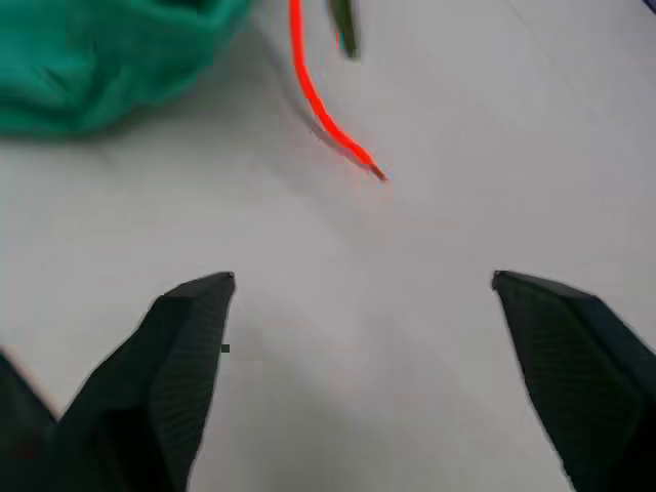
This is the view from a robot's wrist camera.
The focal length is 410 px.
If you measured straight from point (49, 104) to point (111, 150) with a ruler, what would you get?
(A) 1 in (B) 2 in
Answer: (A)
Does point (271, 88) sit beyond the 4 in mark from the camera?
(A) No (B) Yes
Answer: (B)
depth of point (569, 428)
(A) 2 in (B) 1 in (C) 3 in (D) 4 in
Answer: (C)
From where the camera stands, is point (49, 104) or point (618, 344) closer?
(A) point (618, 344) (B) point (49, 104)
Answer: (A)
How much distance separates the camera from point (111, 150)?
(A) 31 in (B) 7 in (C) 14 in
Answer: (B)
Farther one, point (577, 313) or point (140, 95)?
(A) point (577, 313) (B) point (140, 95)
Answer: (B)
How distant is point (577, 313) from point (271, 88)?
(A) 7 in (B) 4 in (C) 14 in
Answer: (A)
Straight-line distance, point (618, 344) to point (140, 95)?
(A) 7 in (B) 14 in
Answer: (A)
